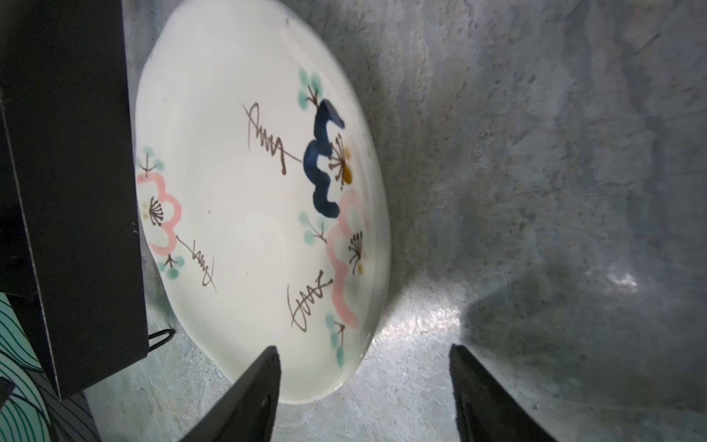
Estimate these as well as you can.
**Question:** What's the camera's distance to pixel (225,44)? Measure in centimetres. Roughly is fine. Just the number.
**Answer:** 12

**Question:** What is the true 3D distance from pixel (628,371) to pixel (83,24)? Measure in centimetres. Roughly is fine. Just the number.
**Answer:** 29

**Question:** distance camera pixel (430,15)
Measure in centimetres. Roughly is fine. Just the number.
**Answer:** 9

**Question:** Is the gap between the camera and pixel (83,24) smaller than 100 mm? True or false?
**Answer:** False

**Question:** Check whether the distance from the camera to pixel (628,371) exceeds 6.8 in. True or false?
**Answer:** False

